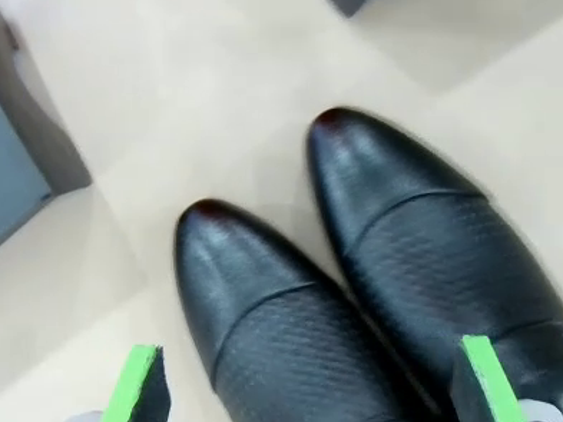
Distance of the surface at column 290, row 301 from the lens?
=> Approx. 22.5 centimeters.
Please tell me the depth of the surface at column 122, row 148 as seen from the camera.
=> Approx. 29.1 centimeters.
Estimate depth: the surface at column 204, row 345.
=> Approx. 24.2 centimeters.
